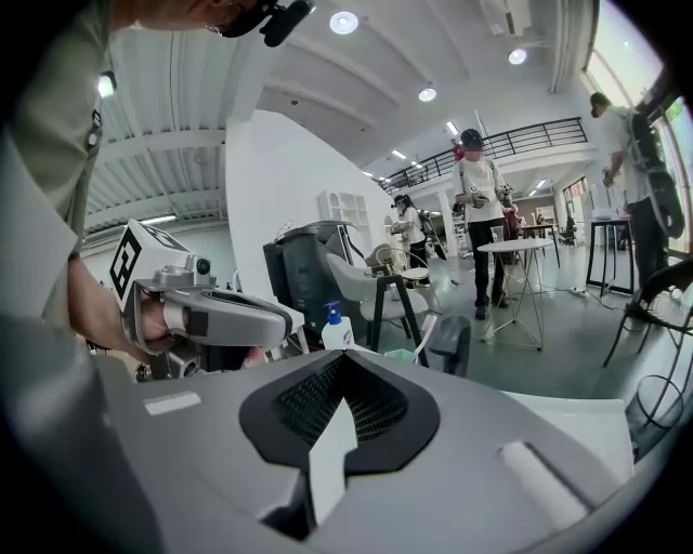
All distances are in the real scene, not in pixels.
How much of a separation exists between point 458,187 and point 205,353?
71.04 inches

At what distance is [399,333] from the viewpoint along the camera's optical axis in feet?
4.583

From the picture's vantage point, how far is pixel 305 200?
253.3 centimetres

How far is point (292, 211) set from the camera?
2360 mm

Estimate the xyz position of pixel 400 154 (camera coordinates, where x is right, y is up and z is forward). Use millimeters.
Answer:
(2121, 4672, 5564)

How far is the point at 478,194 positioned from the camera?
1.046 metres

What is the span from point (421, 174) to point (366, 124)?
2.933 m

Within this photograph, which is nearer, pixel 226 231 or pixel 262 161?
pixel 262 161

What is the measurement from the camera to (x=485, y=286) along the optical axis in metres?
1.313

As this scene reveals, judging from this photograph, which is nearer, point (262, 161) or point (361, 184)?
point (262, 161)

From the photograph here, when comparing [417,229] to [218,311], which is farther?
[417,229]

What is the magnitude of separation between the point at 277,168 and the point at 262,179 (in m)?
0.359

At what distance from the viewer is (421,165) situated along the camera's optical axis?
17.311ft

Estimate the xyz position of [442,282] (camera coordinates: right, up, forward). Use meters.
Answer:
(1.577, -0.193, 2.487)

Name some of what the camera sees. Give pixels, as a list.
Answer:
- round table (521, 246)
- railed mezzanine (543, 139)

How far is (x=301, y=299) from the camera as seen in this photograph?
52.29 inches

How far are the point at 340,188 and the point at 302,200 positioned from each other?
97.5cm

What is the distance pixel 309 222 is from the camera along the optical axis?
2.557m
